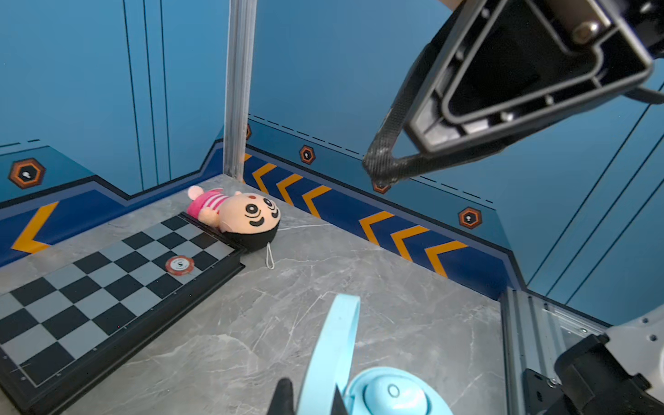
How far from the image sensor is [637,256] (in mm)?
582

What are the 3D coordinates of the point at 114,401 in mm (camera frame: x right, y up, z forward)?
(-239, -198, 310)

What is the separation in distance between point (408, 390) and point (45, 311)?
0.436 meters

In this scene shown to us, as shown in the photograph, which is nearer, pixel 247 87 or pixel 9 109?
pixel 9 109

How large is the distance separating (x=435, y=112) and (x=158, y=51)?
2.074ft

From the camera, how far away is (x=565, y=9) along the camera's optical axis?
0.391 ft

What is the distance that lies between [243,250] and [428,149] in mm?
455

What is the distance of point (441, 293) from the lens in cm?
60.7

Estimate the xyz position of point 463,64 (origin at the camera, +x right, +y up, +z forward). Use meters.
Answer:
(0.045, 0.047, 0.114)

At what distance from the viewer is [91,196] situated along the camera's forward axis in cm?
53.2

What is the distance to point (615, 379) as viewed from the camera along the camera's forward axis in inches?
12.81

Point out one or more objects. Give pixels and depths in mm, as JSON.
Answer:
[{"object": "thin case lid", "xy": [330, 345], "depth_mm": 87}]

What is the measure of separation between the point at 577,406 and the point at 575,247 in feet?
1.158

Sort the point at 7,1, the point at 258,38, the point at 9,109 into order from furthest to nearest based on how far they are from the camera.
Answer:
the point at 258,38 → the point at 9,109 → the point at 7,1

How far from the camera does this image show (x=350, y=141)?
0.718 m

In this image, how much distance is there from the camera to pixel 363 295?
0.549 meters

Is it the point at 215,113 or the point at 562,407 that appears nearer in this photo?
the point at 562,407

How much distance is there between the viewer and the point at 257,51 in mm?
738
